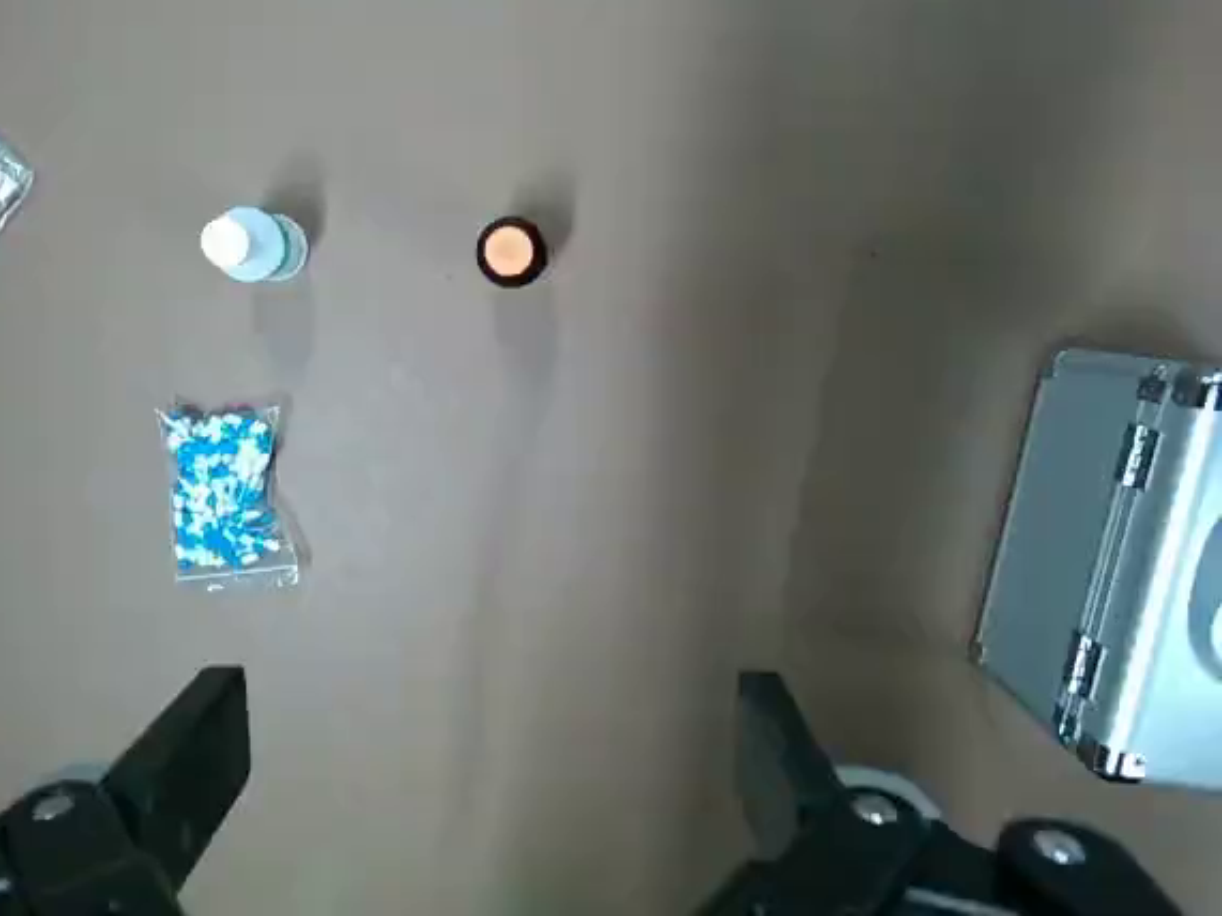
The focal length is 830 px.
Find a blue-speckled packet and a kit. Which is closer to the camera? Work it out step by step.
Blue-speckled packet: at (227, 491), depth ≈ 60.9 cm
Kit: at (1116, 566), depth ≈ 49.3 cm
Depths: 49.3 < 60.9
Closer to the camera: kit
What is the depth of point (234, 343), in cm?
60.1
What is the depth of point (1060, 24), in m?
0.56
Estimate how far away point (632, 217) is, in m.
0.58
